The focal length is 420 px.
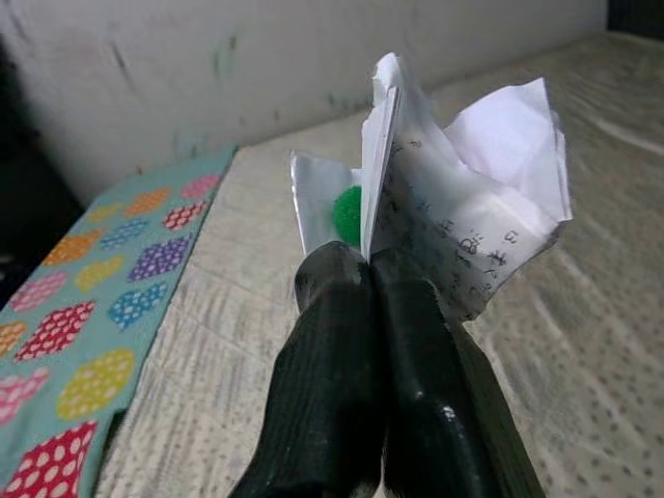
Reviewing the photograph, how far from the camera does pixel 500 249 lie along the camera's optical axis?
0.346ft

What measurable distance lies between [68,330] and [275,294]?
17.53 inches

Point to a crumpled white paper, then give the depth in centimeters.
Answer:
[467, 206], 11.0 centimeters

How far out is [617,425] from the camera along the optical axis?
15.72 inches

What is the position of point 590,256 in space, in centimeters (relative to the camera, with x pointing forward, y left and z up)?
(57.7, -35.9, -1.1)

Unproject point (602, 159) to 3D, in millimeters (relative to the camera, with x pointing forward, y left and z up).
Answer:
(757, -493, 162)

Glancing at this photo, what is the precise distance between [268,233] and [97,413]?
44.2cm

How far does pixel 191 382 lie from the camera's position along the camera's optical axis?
62.0cm

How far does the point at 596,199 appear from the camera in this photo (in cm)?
67.3

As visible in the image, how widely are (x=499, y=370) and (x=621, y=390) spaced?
11.6cm

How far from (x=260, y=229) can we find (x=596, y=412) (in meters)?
0.686

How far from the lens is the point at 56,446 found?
0.596 meters

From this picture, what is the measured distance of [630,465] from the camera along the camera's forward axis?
37.1 cm

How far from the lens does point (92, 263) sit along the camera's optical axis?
3.382 feet

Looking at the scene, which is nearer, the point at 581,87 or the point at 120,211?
the point at 581,87

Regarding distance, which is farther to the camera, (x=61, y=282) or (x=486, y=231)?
(x=61, y=282)

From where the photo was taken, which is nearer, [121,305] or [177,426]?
[177,426]

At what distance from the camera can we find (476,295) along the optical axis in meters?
0.113
